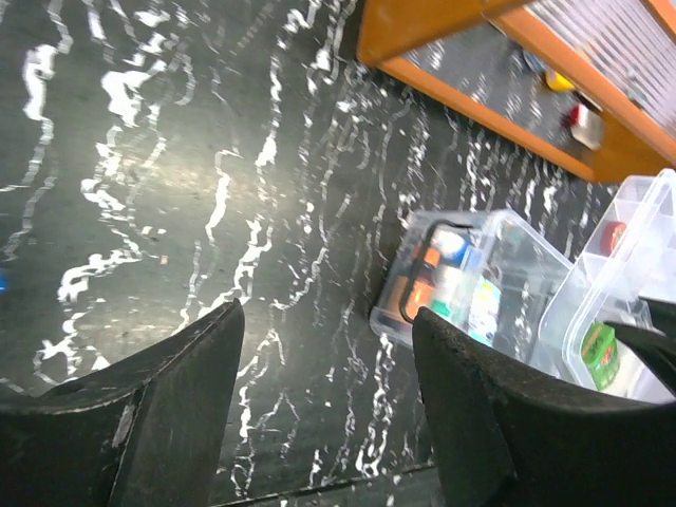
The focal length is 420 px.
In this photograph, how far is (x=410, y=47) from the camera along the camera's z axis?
0.361 m

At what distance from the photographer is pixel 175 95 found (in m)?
0.332

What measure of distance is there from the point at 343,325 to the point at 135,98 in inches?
11.51

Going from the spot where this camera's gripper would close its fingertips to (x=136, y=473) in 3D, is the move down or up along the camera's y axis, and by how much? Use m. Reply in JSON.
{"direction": "down", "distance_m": 0.018}

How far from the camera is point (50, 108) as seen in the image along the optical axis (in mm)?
288

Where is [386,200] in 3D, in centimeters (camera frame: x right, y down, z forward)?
(6.2, -6.3, 46.6)

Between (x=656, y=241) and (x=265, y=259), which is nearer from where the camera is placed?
(x=656, y=241)

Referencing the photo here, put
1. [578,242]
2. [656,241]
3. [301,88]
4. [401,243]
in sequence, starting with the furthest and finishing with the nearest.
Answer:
[578,242] > [401,243] > [301,88] > [656,241]

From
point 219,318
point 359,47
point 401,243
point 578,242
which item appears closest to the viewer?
point 219,318

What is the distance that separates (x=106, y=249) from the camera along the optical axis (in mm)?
319

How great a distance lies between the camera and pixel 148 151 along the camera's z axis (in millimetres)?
326

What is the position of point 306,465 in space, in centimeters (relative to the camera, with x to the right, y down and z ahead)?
(-2.6, 22.9, 45.2)

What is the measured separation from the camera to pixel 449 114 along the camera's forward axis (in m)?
0.505

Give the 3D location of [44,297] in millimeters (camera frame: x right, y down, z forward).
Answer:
(-209, 30, 300)

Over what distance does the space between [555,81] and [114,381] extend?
689 millimetres

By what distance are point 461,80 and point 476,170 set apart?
4.51 inches

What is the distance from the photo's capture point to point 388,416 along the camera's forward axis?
51.2 centimetres

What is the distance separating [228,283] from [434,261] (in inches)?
9.06

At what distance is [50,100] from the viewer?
28.7cm

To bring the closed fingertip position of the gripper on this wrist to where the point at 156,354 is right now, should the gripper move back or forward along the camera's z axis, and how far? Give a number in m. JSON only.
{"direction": "back", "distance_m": 0.056}

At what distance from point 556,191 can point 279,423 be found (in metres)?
0.547

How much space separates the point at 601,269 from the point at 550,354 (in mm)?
64

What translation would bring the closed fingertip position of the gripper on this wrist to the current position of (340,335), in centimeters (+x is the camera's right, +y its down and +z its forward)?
(1.3, 6.8, 30.6)

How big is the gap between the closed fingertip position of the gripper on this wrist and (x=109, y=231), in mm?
242

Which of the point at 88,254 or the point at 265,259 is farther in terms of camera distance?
the point at 265,259

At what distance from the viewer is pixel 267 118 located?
37.7 cm

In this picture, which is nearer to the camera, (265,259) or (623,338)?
(623,338)
